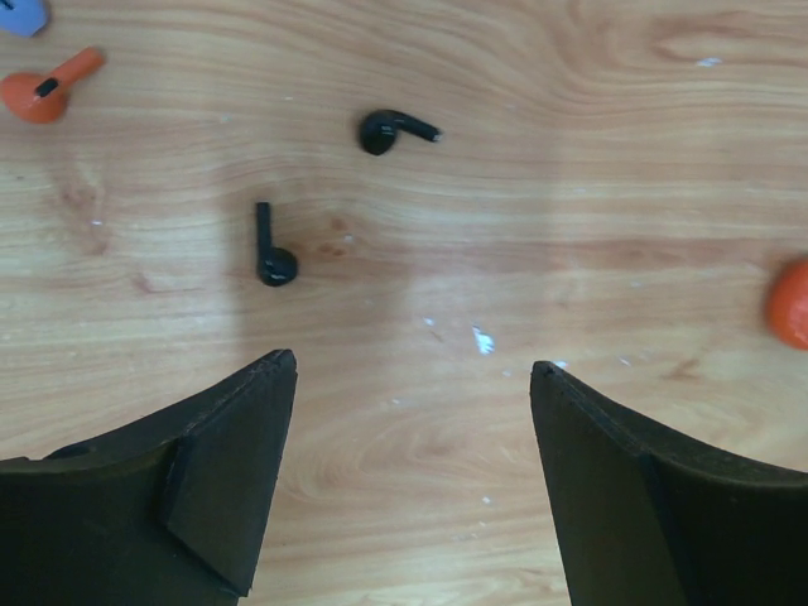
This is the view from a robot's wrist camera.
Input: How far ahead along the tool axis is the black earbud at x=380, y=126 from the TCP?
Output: approx. 3.5 inches
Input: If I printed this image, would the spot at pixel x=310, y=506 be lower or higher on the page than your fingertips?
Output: lower
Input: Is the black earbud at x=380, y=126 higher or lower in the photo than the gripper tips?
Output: higher
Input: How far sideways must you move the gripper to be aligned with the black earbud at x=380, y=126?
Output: left by 0.5 inches
